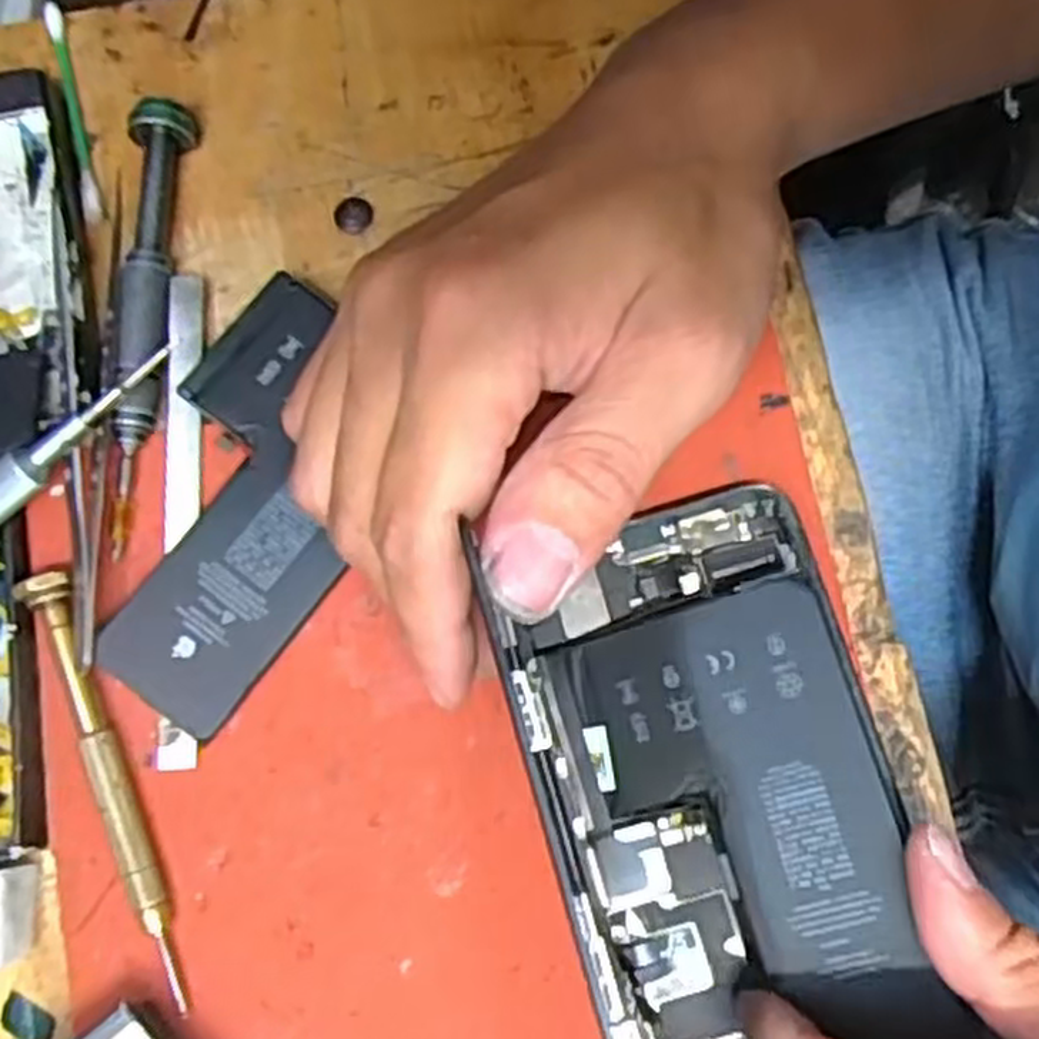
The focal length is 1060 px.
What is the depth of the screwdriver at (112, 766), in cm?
25.5
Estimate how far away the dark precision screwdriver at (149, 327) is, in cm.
28.0
